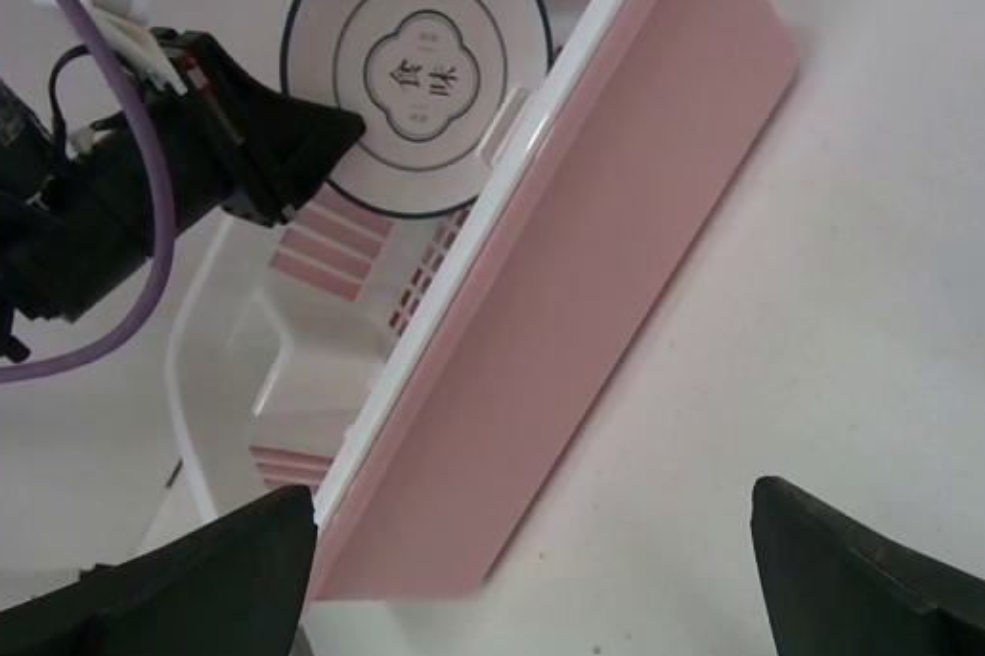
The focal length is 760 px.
Tell me if the white plate at [412, 31] is up or down from the dish rack at [408, 370] in this photo.
Options: up | down
up

Moving right, would the dish rack at [408, 370] be retreating from the gripper?
Options: Yes | No
No

Is the hand placed to the right of the white plate at [412, 31]?
Options: Yes | No
Yes

